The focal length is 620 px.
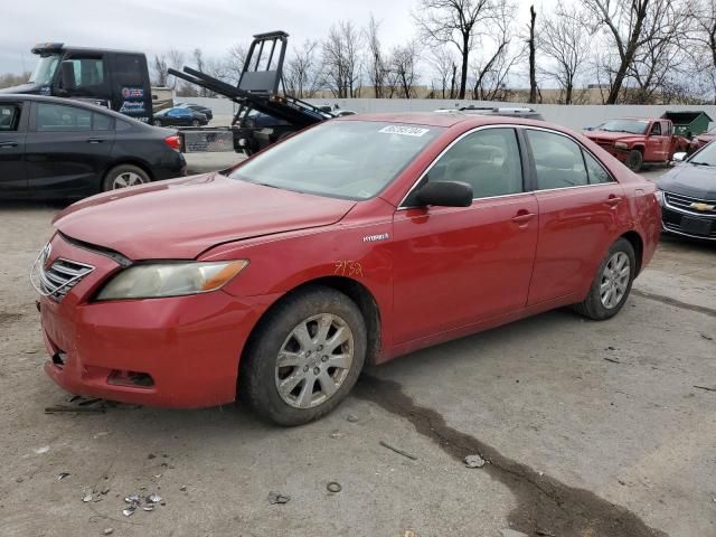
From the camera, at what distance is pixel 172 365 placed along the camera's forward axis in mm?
2688

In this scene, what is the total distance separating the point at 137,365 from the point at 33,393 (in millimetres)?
1138

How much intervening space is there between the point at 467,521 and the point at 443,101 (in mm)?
36076

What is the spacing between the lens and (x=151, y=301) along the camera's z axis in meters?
2.65

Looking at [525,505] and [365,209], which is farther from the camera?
[365,209]

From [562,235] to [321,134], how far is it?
182cm

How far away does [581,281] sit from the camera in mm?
4672

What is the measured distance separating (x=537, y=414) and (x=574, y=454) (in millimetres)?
412

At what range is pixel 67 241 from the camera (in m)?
3.03

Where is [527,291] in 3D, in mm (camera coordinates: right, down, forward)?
(1153, 156, 4211)

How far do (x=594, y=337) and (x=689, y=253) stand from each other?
13.6 ft

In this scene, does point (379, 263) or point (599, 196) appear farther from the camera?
point (599, 196)

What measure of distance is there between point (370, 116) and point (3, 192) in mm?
5852

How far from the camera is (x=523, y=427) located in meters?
3.32

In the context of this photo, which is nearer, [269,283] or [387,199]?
[269,283]

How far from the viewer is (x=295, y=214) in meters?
3.13

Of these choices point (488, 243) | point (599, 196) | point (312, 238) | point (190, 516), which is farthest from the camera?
point (599, 196)

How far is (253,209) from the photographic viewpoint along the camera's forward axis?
3.16m

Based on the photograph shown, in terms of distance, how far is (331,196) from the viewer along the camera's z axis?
346 centimetres

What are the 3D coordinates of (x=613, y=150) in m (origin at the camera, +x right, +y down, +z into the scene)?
(7.44, -3.44, 18.02)

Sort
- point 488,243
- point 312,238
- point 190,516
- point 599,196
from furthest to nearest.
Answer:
point 599,196, point 488,243, point 312,238, point 190,516

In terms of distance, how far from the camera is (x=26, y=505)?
2529mm

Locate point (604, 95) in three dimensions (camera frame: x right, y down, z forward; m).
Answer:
(19.59, -13.73, 49.16)
